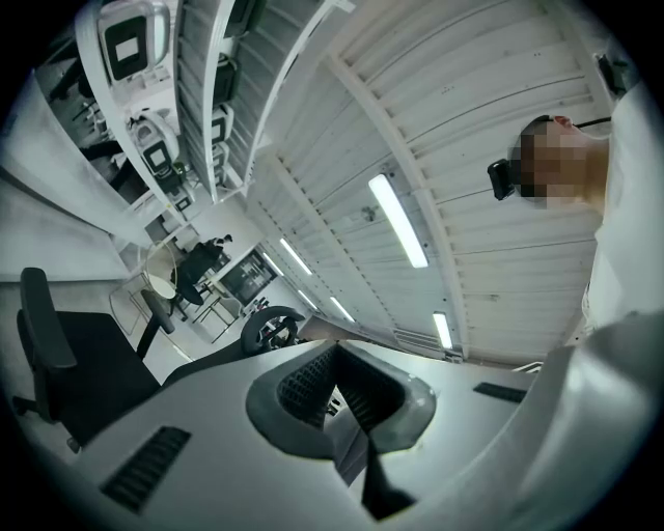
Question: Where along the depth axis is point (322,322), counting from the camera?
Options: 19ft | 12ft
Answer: 19ft

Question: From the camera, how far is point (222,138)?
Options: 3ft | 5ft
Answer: 3ft

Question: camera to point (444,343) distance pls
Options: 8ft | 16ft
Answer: 8ft

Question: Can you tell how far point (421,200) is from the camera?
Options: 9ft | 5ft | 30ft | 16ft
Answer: 5ft

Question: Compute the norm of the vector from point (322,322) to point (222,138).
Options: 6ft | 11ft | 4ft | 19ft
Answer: 19ft

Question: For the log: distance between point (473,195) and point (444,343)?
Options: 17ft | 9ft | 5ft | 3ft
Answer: 9ft

